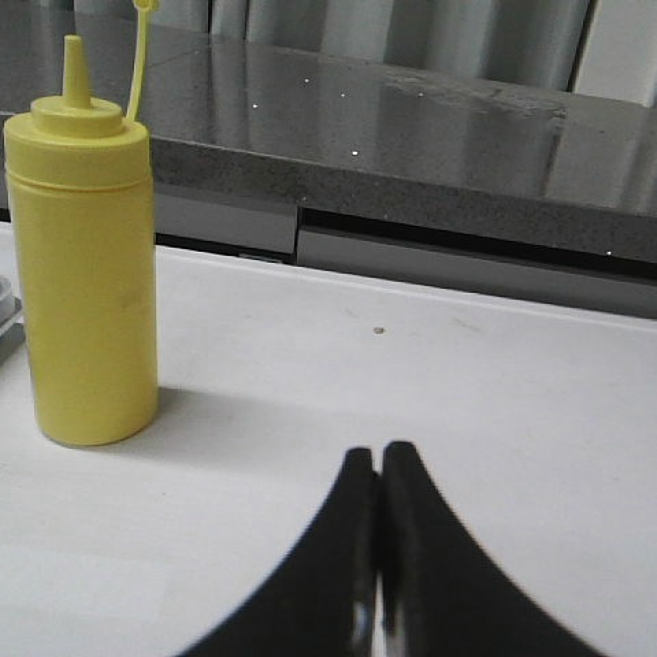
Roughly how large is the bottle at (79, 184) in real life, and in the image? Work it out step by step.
Actual size ≈ 19.8 cm
Endpoints: (70, 36), (95, 444)
Apparent size = √((95 − 70)² + (444 − 36)²) = 409 px
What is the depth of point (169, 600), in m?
0.284
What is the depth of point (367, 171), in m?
0.542
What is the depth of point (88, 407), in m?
0.343
